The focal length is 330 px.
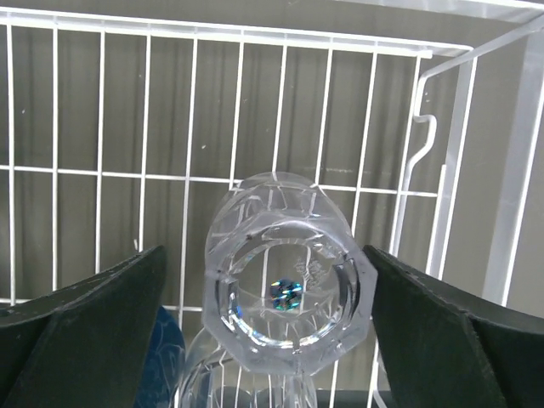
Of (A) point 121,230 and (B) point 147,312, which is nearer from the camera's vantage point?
(B) point 147,312

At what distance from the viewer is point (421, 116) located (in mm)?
246

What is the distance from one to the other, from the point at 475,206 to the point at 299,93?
0.16 m

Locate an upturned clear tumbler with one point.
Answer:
(285, 285)

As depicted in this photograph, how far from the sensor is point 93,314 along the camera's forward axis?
2.93 inches

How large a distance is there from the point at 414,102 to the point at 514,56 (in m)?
0.08

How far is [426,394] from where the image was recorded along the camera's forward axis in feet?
0.23

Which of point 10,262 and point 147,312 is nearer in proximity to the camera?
point 147,312

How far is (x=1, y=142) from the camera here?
23.7 cm

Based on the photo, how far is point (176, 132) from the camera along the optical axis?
0.24 metres

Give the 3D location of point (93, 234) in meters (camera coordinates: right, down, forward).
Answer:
(-0.134, 0.021, 0.249)

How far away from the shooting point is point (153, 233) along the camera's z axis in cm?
25.0

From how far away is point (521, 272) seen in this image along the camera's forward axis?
267mm

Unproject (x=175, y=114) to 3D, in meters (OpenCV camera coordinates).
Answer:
(-0.070, -0.067, 0.240)

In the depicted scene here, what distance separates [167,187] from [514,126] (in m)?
0.27

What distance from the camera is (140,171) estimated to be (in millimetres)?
244

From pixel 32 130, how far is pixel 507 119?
0.35 m

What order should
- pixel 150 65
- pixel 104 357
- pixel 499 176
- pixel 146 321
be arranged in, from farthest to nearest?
1. pixel 499 176
2. pixel 150 65
3. pixel 146 321
4. pixel 104 357
